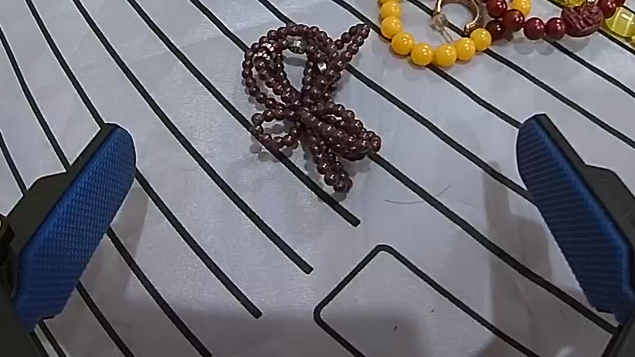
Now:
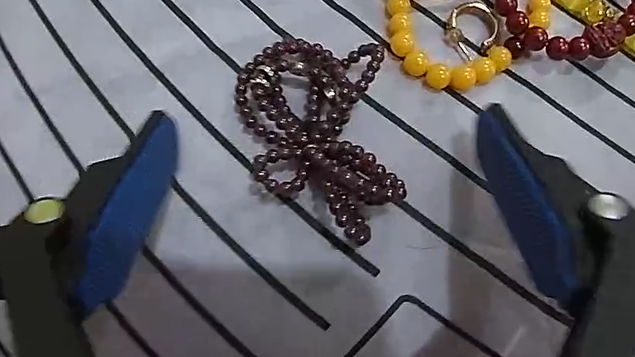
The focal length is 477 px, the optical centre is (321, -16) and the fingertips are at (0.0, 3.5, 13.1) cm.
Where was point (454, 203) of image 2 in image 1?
[432, 164]
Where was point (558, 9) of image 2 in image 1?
out of view
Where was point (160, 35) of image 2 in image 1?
[183, 24]
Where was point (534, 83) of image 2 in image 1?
[515, 61]
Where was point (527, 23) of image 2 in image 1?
[505, 7]
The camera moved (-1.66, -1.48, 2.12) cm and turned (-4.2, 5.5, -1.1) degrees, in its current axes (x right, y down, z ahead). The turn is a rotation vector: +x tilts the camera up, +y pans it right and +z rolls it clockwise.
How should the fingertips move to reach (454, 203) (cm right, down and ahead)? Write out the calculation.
Match in image 1: (432, 164)
Lens distortion: too large to triangulate
Depth ≈ 11.3 cm
Right of the camera ≈ 3.5 cm
Down from the camera ≈ 5.8 cm
From the fingertips = (right, down, depth) - fingertips = (3.5, 5.8, 11.3) - (0.0, 3.5, 13.1) = (3.5, 2.3, -1.8) cm
Between the fingers? maybe
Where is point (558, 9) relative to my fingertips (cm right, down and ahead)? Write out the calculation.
Match in image 1: out of view, so can't triangulate
Depth ≈ 15.5 cm
Right of the camera ≈ 8.4 cm
Down from the camera ≈ 0.9 cm
From the fingertips = (right, down, depth) - fingertips = (8.4, 0.9, 15.5) - (0.0, 3.5, 13.1) = (8.4, -2.6, 2.4) cm
Between the fingers? no
